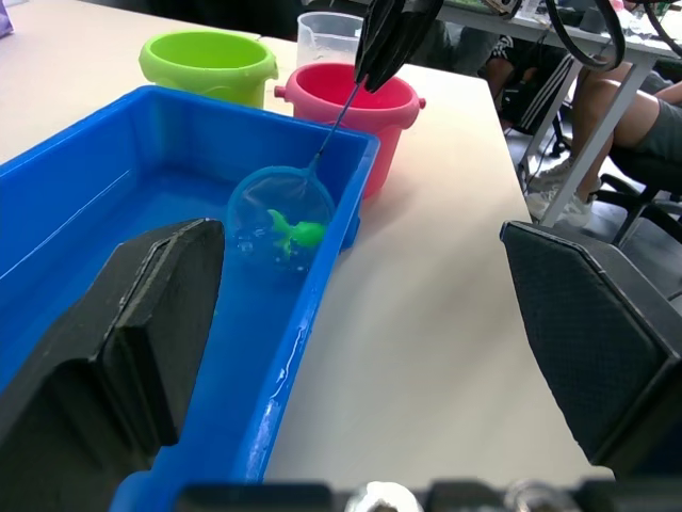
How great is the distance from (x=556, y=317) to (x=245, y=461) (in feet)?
0.318

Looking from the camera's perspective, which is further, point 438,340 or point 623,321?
point 438,340

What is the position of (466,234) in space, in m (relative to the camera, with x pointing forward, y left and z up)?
(0.357, -0.109, 0.019)

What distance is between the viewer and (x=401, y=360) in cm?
24.6

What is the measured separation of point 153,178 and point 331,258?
204mm

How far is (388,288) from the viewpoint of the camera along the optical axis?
291 millimetres

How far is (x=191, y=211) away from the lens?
31.0 cm

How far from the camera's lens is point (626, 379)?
0.061 meters

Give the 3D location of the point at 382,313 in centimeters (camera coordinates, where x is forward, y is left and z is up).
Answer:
(27.2, -2.8, -3.7)

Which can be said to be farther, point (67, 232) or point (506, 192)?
point (506, 192)

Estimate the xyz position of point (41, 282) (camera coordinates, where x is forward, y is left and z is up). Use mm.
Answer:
(241, 173, -15)

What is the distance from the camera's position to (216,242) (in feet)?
0.305

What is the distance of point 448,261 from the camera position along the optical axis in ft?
1.063

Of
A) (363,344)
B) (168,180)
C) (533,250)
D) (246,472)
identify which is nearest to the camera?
(533,250)

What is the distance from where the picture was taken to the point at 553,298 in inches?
3.07

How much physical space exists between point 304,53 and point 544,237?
39.3cm

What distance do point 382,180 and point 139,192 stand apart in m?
0.198

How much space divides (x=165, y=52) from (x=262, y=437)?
36.2 centimetres

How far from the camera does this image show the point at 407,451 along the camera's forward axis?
0.205 meters

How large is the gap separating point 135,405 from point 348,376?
0.181 meters

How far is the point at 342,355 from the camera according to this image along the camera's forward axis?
24.2cm

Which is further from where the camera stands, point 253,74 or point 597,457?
point 253,74

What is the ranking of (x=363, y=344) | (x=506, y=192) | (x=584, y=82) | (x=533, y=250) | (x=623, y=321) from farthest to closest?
(x=584, y=82)
(x=506, y=192)
(x=363, y=344)
(x=533, y=250)
(x=623, y=321)
